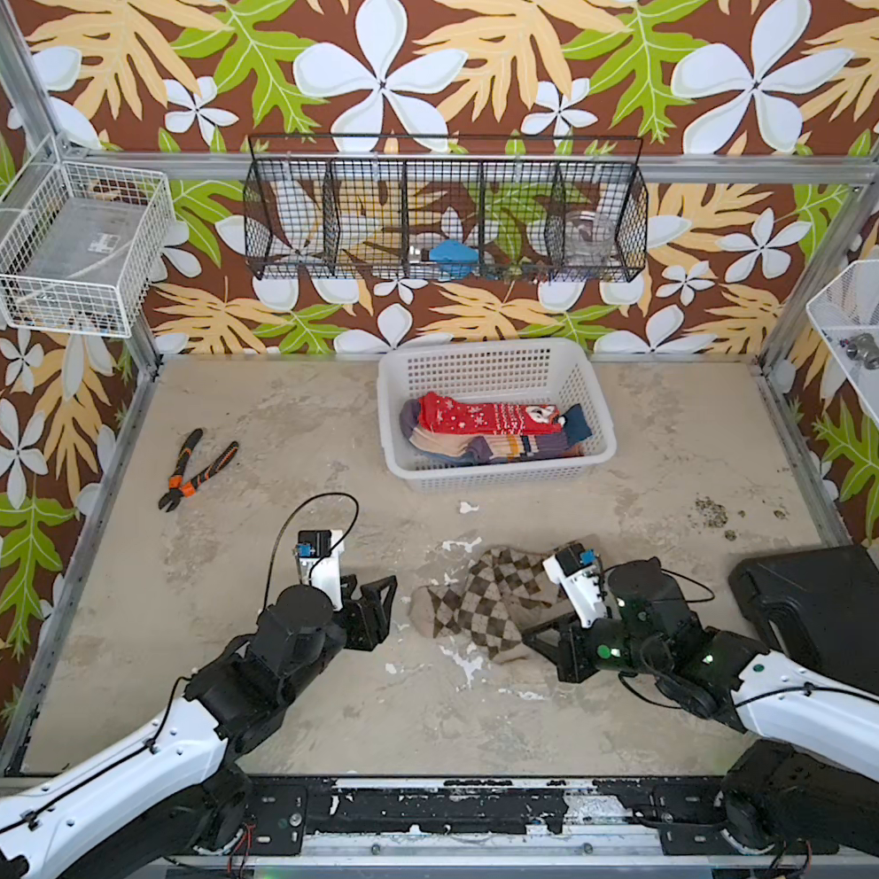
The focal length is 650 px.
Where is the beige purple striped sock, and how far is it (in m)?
(568, 440), 1.049 m
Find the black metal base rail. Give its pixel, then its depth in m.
(687, 816), 0.754 m
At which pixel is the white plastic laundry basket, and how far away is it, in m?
(499, 408), 1.099 m
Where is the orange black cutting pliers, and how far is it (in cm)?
(179, 487), 103.4 cm
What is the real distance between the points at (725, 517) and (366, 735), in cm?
62.9
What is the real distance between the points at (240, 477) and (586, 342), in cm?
68.4
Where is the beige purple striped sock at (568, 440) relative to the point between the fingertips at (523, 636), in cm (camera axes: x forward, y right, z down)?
22.6, 10.6, -24.2
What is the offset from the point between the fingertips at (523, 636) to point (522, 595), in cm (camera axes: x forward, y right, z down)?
9.3, 1.3, -2.7
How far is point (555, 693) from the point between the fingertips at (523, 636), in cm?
10.0
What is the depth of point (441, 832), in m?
0.75
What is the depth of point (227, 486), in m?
1.05
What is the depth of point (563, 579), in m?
0.77
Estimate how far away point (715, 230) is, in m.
1.05
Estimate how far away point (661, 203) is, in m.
1.02
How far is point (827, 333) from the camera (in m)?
0.90
